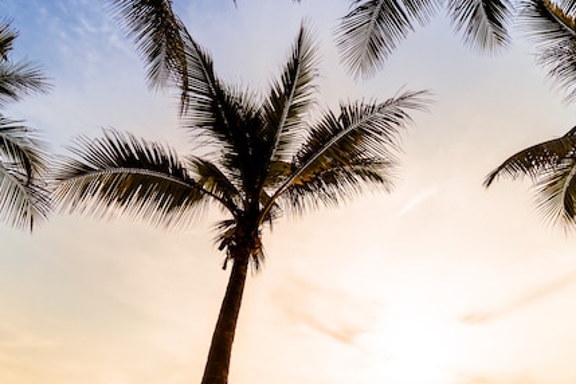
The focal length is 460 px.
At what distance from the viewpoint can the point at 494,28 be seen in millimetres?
6323

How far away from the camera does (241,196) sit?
27.6ft

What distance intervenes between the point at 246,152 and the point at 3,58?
4827 mm

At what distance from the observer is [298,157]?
8.29m

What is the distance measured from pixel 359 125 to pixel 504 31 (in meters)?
2.58

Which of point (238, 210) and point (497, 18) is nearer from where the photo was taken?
point (497, 18)

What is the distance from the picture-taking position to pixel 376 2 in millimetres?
6253

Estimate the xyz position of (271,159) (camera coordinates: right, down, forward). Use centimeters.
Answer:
(-30, -61, 848)

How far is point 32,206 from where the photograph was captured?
837cm

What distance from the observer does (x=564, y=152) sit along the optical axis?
7.01 m

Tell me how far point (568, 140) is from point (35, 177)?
9.03m

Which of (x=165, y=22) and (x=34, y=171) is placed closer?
(x=165, y=22)

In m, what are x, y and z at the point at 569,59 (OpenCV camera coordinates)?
(4.34, -2.04, 7.02)

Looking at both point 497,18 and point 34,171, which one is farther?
point 34,171

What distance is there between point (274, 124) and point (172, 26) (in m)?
2.56

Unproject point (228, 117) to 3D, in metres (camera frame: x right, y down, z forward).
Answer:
(-1.07, -1.35, 8.33)

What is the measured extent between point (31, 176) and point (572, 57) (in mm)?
9238

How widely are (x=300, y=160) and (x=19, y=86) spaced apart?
5703 millimetres

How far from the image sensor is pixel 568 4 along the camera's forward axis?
6.08 meters

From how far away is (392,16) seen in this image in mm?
6278

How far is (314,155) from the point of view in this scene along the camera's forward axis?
26.3ft
